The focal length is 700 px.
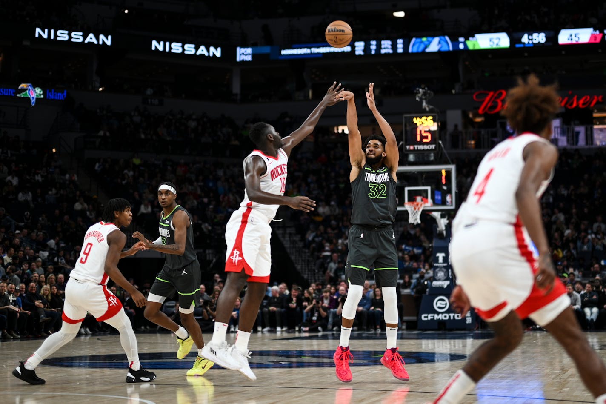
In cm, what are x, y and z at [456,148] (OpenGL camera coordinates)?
(686, 239, -3125)

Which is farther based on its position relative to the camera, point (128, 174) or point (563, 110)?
point (563, 110)

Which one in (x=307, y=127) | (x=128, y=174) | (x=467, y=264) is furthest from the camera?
(x=128, y=174)

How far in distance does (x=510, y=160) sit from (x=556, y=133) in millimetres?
29061

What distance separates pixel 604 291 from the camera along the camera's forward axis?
57.9 feet

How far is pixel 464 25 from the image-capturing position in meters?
34.6

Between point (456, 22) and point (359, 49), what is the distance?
16.2ft

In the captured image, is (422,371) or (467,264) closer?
(467,264)

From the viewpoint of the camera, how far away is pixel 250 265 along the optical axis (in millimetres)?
6312

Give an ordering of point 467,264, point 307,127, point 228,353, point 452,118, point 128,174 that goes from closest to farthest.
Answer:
point 467,264
point 228,353
point 307,127
point 128,174
point 452,118

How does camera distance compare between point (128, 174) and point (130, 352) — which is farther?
point (128, 174)

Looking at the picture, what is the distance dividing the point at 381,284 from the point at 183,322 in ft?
8.27

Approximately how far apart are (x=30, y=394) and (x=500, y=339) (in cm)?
406

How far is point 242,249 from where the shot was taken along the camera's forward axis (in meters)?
6.30

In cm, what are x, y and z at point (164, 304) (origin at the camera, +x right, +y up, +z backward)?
(-382, -282, -1938)

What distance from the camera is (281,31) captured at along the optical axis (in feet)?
119

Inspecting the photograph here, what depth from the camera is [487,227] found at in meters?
3.81

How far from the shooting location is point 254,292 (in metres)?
6.45

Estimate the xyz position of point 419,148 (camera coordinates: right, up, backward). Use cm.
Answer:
(292, 134, -1758)

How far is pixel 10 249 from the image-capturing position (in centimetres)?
1834

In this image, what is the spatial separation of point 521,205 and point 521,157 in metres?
0.31

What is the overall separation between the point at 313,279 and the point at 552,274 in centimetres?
2164

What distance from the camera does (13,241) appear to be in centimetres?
1938
